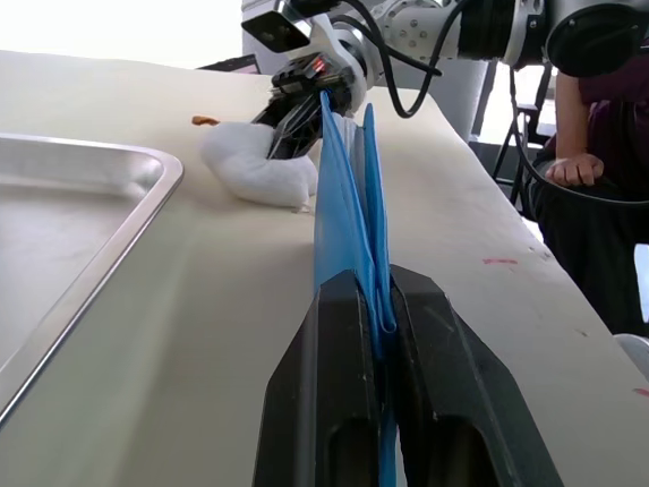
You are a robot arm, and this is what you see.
the point at (524, 246) vs the person near (616, 136), which is further away
the person near (616, 136)
the point at (329, 297) vs the point at (471, 212), which is further away
the point at (471, 212)
distance from camera to the point at (580, 103), in centimetres? Round it. Spell it out.
ninety-four centimetres
Please compare the point at (372, 314) and the point at (263, 162) and say which is nearer to the camera.
the point at (372, 314)
The person near (616, 136) is how far from the point at (524, 246), in centimetres? Round it. Spell it out.
eighty-six centimetres
Give the depth of the point at (276, 238) relative to the camera. [centimetres] Round it. Spell it out.
twenty-five centimetres
